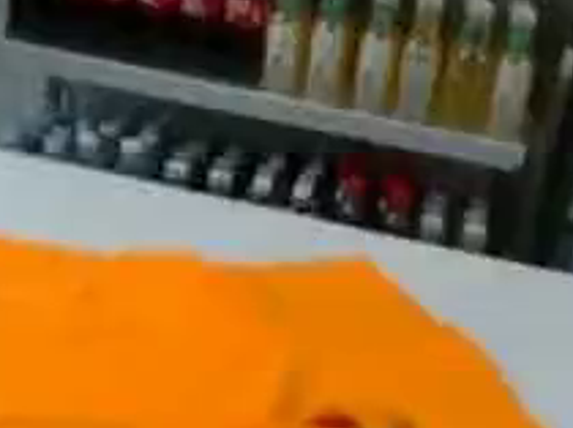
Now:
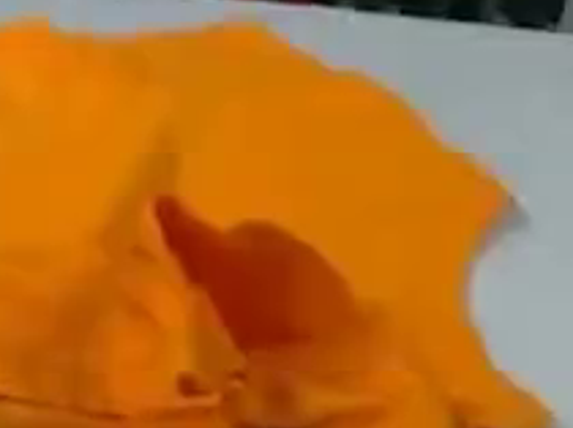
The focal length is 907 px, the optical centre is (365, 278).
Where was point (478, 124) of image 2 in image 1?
[556, 387]
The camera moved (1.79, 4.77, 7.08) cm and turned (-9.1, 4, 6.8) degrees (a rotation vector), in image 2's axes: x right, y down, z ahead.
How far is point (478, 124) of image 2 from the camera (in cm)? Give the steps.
Same point in image 1: (556, 387)
Lens distortion: small
Without the rotation = (556, 387) rotated by (9.1, -4, -6.8) degrees = (493, 223)
Disparity in y = 223 - 124 = 99 px
Pixels from centre = 223 - 278 = -55 px
Depth = (focal length * move down - pixels from centre * move ahead) / disparity = (907 * 4.77 - (-55) * 7.08) / 99 = (4326.39 - (-389.4)) / 99 = 4715.79 / 99 = 47.6 cm
